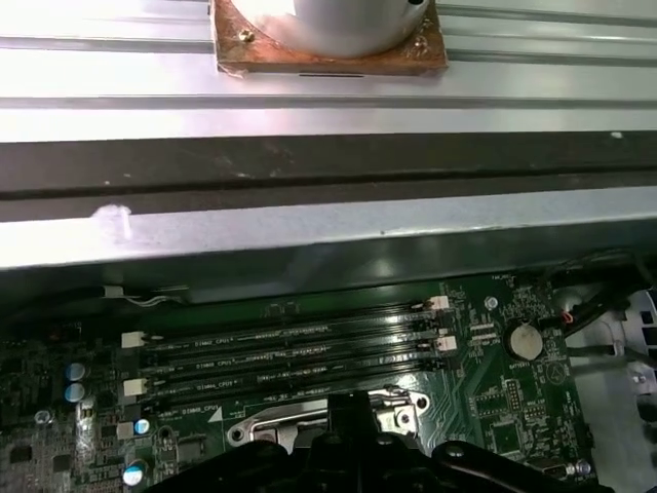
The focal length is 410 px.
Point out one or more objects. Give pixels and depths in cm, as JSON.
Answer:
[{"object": "case wall", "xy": [309, 231], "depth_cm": 6.5}]

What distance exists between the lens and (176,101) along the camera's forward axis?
0.812 ft

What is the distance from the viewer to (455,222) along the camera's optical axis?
2.79 inches

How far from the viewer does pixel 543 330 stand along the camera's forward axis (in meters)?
0.235

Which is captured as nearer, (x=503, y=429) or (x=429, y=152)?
(x=429, y=152)

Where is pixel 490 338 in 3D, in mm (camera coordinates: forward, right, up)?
(229, 92, -49)

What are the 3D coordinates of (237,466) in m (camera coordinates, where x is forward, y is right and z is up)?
(0.097, -0.021, -0.052)

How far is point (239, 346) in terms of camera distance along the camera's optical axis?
20.0 cm

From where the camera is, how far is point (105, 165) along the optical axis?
0.198 feet

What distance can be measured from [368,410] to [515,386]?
0.443 ft

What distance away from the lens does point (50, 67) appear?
0.775 feet

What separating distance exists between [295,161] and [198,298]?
144mm

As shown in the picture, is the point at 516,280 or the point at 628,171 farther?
the point at 516,280

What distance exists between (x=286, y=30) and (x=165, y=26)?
0.078 meters

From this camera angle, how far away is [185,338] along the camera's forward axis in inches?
7.70

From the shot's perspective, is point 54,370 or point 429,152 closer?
point 429,152

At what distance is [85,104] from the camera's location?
23.5 centimetres
